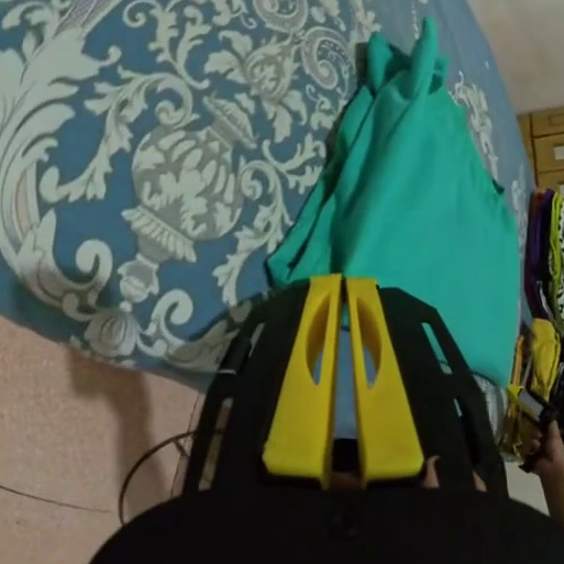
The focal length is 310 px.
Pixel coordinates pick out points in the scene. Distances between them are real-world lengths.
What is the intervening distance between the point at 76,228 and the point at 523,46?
3293 millimetres

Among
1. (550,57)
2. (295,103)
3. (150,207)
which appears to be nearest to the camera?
(150,207)

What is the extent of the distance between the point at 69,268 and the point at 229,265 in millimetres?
107

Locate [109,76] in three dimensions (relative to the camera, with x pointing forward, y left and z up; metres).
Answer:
(0.167, 0.123, 0.135)

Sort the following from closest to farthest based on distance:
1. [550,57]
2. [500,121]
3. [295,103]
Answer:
[295,103] < [500,121] < [550,57]

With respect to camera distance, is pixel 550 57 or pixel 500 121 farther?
pixel 550 57

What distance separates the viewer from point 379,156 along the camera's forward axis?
0.905 feet

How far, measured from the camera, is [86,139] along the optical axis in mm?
163

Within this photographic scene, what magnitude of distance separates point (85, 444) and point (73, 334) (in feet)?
2.432

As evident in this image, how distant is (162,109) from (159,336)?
15.4cm

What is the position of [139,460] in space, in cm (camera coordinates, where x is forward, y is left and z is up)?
(76.5, 43.4, -49.8)

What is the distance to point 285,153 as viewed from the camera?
260 millimetres

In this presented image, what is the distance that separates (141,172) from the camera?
0.186 metres

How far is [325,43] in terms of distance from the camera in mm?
289

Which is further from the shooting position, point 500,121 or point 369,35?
point 500,121

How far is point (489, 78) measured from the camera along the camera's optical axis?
0.671 m

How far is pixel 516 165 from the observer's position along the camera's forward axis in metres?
0.825

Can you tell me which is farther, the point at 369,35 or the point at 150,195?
the point at 369,35

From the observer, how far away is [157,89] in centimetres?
18.9

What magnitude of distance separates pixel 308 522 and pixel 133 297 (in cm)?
17.2

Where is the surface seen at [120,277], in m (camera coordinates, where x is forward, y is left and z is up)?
(0.179, 0.100, 0.003)

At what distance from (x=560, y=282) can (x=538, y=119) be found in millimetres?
2625

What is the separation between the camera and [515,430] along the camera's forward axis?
2.299 ft
